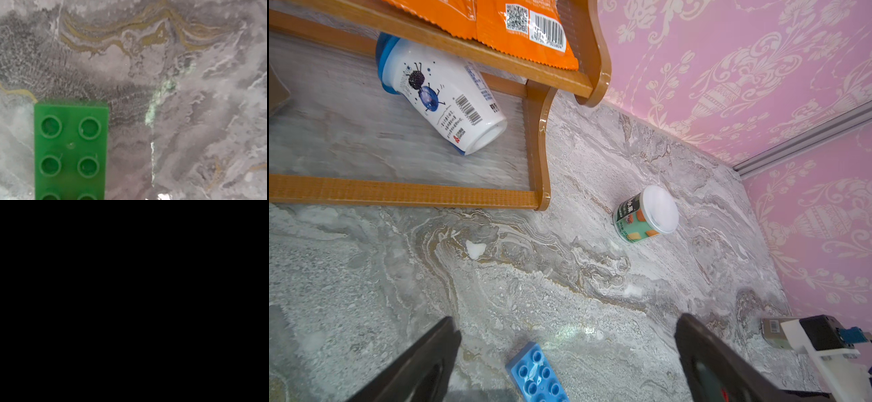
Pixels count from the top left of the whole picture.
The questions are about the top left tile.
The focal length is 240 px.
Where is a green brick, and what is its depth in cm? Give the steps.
Pixel: (71, 154)
Edge pixels: (34, 156), (106, 158)
Size in pixels = sqrt((106 - 34)^2 + (158 - 156)^2) = 72 px
Physical size ≈ 3.1 cm
Distance = focal length * physical size / size in pixels = 240 * 3.1 / 72 = 10.3 cm
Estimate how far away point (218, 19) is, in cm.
11.4
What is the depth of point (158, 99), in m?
0.12
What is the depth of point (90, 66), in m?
0.12
